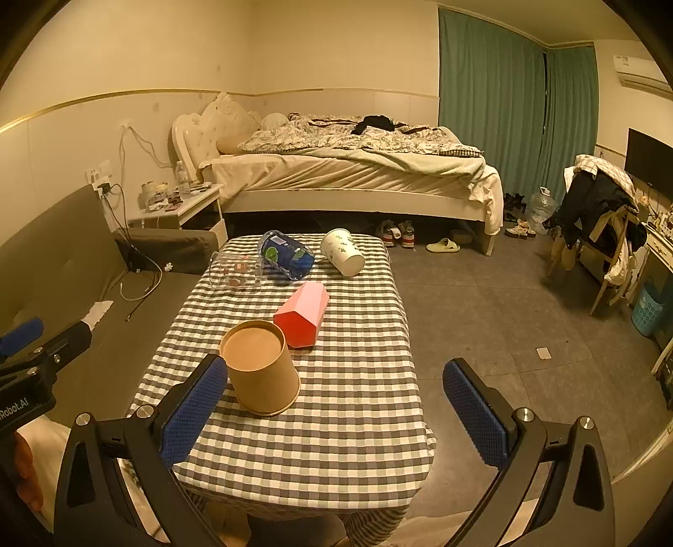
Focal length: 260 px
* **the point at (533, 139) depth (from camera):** 2.229 m
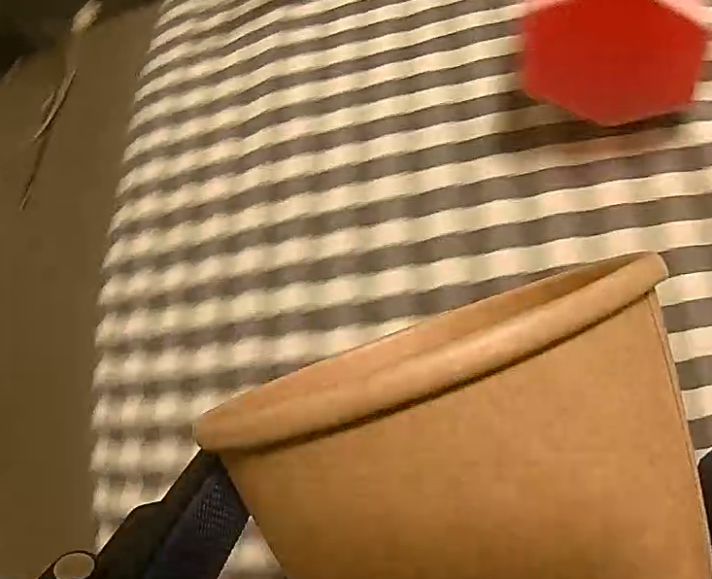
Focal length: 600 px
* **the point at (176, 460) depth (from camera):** 0.226 m
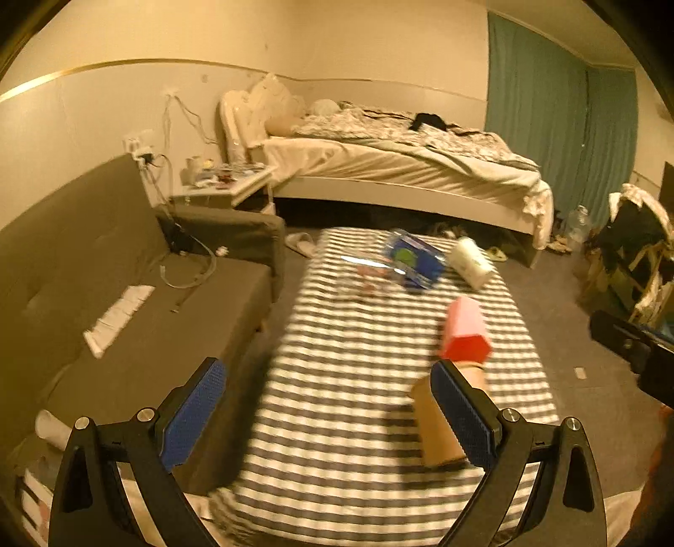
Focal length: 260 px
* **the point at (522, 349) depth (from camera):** 0.316 m
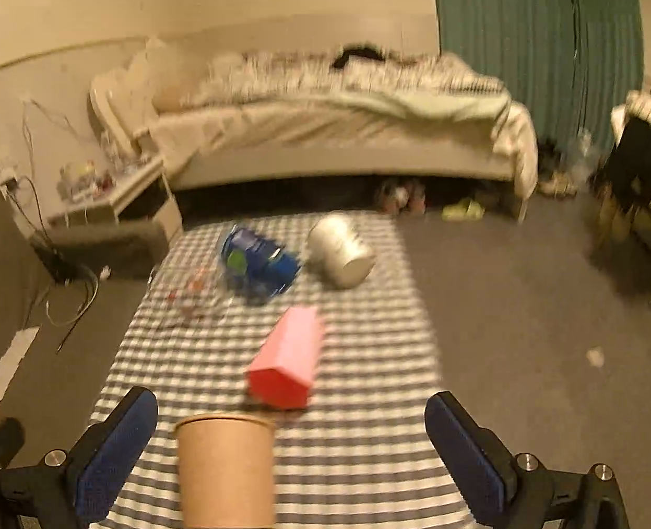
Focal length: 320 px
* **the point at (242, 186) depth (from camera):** 1.899 m
